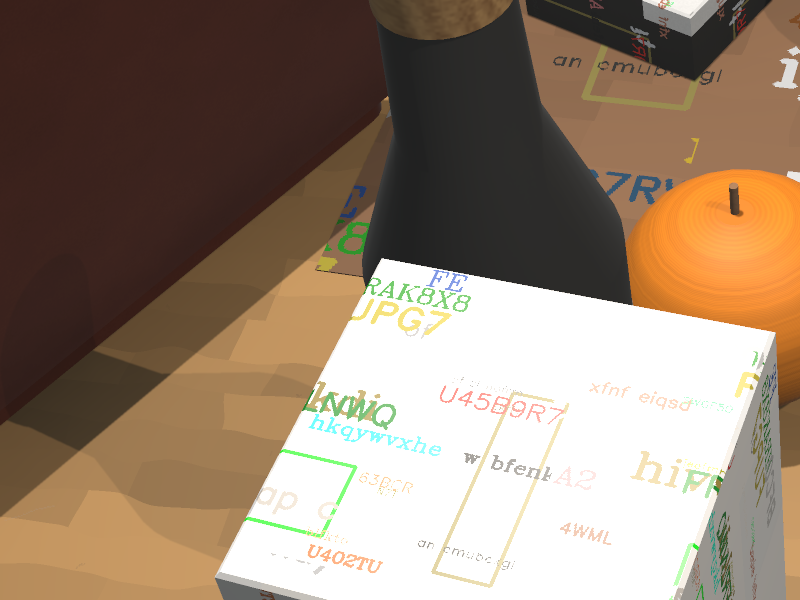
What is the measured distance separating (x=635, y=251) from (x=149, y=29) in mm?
148

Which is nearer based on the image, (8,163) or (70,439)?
(8,163)

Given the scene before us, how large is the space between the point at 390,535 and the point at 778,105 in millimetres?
387

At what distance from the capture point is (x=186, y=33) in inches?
22.54

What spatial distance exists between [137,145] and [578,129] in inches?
6.46

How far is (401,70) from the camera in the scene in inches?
16.06

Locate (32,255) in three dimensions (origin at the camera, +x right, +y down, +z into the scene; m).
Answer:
(-0.106, -0.013, 0.585)

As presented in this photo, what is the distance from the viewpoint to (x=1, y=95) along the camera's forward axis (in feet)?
1.717

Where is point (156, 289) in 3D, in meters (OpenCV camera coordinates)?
(-0.079, -0.003, 0.657)

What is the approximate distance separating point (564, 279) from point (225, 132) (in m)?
0.212

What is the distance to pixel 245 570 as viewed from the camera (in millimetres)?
322

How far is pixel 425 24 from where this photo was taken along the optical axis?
0.394 meters

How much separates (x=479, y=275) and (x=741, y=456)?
0.375 feet

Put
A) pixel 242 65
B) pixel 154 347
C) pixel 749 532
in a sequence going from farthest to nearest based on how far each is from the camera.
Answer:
1. pixel 154 347
2. pixel 242 65
3. pixel 749 532

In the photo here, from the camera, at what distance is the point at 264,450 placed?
612 millimetres

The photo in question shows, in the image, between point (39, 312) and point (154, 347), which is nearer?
point (39, 312)

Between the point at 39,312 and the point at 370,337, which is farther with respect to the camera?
the point at 39,312

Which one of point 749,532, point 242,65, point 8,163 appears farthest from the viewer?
point 242,65

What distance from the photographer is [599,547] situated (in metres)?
0.315

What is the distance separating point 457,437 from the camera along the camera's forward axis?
333 mm

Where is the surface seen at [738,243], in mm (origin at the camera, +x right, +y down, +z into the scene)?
(92, -15, 551)

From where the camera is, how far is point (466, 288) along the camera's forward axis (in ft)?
1.165
